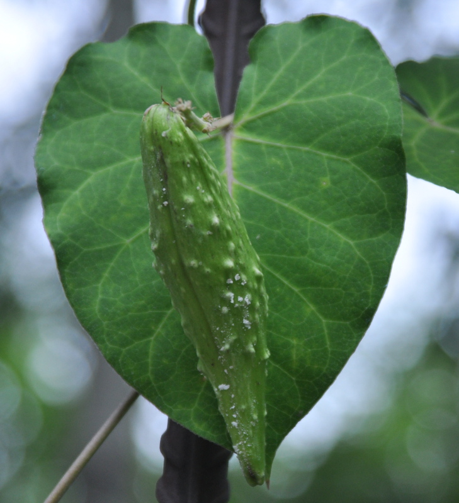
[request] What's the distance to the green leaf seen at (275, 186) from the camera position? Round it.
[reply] About 20 centimetres.
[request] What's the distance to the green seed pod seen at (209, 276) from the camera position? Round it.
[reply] About 16 centimetres.
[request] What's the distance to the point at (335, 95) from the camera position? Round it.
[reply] About 21 centimetres.
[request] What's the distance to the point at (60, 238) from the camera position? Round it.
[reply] About 19 centimetres.
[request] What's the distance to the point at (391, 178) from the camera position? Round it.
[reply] About 19 centimetres.
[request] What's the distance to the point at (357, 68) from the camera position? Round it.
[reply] About 21 centimetres.
